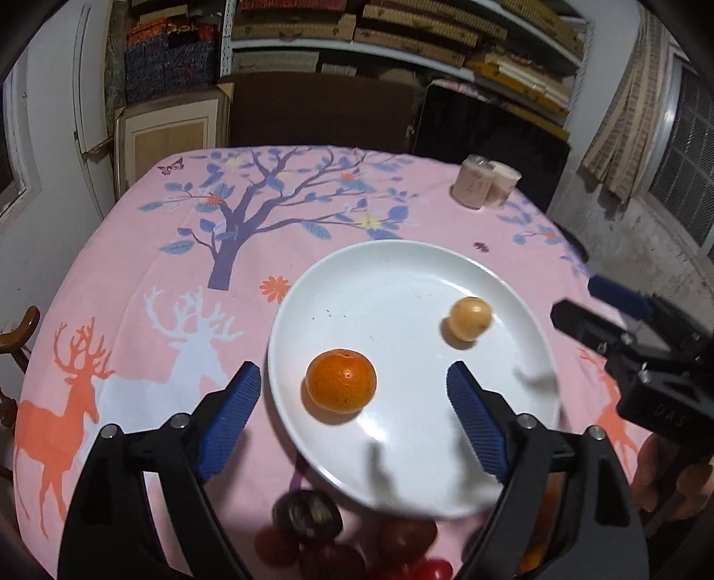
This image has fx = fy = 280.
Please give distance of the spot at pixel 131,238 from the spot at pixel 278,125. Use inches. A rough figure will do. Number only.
40
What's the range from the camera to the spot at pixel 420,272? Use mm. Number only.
288
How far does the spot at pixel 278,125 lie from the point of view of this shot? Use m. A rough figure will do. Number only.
1.03
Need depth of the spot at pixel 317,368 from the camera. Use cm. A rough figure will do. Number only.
17
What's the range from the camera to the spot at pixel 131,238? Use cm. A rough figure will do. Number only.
27
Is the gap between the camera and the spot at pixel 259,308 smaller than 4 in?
No
